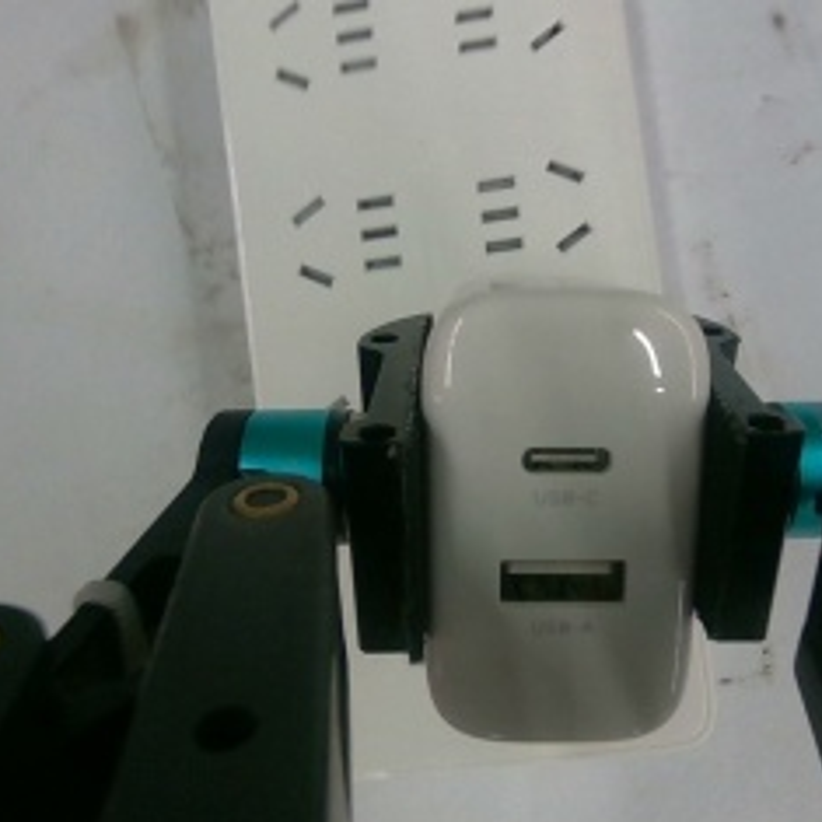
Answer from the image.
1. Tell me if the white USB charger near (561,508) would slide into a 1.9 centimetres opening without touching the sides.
No.
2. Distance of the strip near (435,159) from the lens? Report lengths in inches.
6.1 inches from the camera.
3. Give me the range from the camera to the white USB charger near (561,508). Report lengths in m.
0.094 metres from the camera.
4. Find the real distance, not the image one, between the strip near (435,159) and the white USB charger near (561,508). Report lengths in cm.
Around 9.0 centimetres, point to point.
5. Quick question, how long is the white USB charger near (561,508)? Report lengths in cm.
I'd say 5.8 centimetres.
